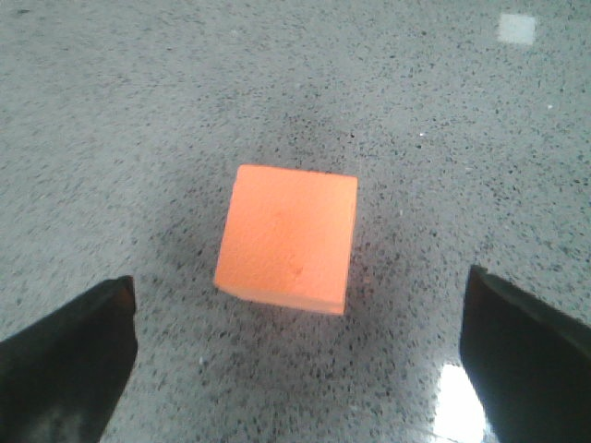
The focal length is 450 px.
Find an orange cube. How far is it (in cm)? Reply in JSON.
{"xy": [288, 234], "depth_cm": 20.8}
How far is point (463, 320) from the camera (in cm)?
9.9
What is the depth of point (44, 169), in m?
0.30
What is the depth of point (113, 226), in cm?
28.7
